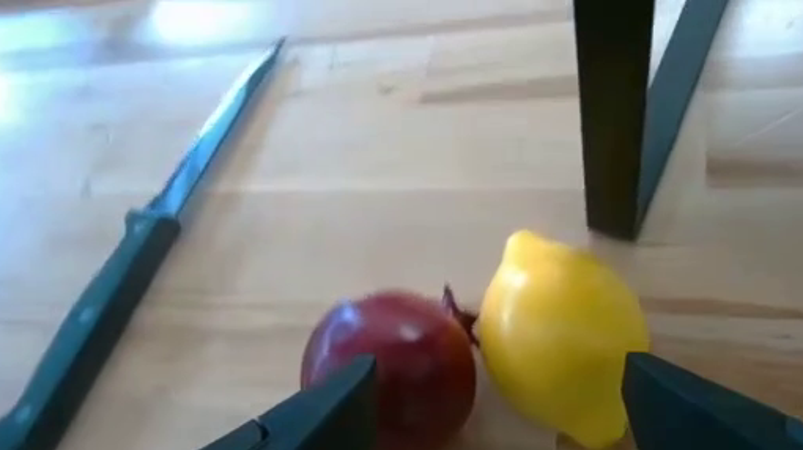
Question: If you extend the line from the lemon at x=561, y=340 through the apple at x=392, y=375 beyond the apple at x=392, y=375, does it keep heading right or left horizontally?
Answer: Left

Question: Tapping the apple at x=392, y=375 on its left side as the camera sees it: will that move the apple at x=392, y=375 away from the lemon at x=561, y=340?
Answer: No

